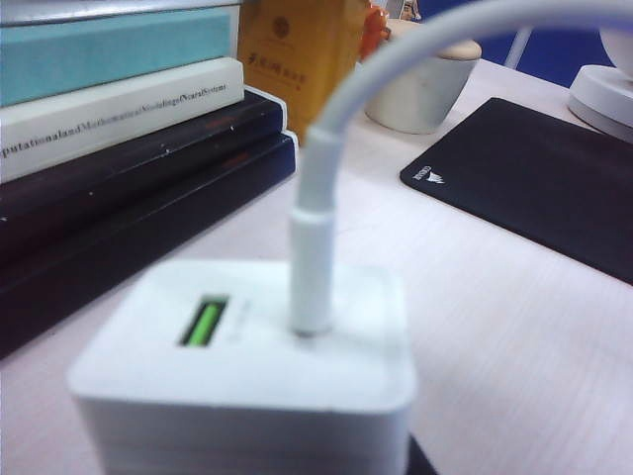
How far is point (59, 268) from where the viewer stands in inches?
6.96

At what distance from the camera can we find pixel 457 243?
0.288 meters

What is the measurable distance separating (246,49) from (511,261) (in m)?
0.240

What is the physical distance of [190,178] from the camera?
237mm

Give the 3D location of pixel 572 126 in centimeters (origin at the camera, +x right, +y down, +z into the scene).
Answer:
(28.4, -12.9, 51.9)

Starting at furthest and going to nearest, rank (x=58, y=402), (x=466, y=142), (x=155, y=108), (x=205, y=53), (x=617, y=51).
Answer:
(x=617, y=51) → (x=466, y=142) → (x=205, y=53) → (x=155, y=108) → (x=58, y=402)

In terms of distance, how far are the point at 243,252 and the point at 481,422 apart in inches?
5.48

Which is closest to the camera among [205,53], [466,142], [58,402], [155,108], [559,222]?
[58,402]

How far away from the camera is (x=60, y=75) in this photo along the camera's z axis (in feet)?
0.612

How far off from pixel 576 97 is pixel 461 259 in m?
0.432

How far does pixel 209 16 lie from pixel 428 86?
21.3cm

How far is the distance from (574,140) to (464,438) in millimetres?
412

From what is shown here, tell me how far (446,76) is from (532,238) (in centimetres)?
16.6

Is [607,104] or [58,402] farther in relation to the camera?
[607,104]

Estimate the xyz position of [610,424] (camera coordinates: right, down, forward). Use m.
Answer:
(0.126, 0.081, 0.197)

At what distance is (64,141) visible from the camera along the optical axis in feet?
0.618

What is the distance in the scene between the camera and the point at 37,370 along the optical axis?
16.6cm

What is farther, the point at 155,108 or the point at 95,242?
the point at 155,108

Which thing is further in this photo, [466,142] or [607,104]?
[607,104]

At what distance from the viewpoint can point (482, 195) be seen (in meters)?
0.340

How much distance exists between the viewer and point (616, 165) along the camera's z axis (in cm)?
44.4

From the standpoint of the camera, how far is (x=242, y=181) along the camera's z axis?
0.875 feet

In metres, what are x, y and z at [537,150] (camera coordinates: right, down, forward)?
(0.205, -0.085, 0.436)
